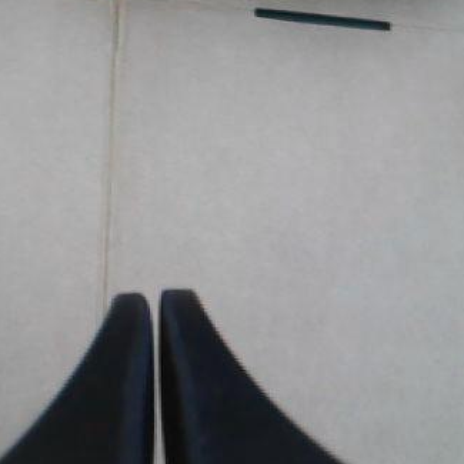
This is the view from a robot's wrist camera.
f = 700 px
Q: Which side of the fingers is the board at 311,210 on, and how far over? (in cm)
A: Right by 6.2 centimetres
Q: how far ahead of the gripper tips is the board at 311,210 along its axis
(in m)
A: ~0.145 metres
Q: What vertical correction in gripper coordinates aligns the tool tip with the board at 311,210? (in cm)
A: Down by 4.3 centimetres
